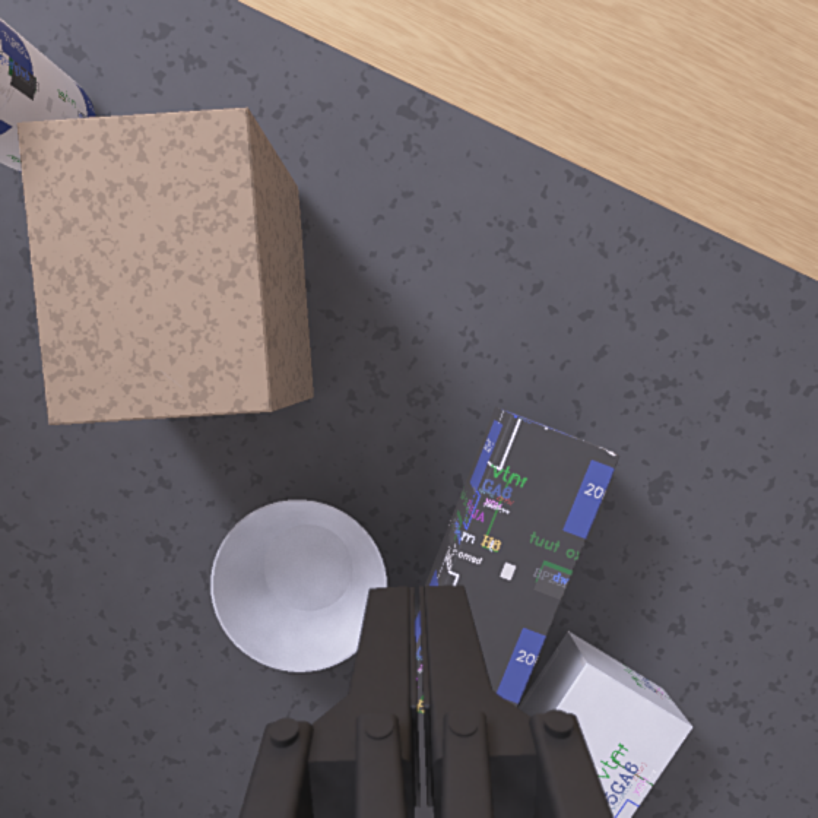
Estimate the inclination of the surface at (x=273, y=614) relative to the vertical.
35°.
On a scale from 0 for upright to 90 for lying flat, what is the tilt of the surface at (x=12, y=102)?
0°.
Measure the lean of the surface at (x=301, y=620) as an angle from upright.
35°.
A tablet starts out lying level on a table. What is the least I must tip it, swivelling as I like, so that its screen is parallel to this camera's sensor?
4°.
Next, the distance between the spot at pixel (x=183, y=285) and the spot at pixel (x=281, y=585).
17 centimetres.
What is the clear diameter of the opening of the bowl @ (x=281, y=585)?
8 centimetres.
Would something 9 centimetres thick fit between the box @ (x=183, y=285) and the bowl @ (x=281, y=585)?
No.
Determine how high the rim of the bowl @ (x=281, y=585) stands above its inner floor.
3 centimetres.
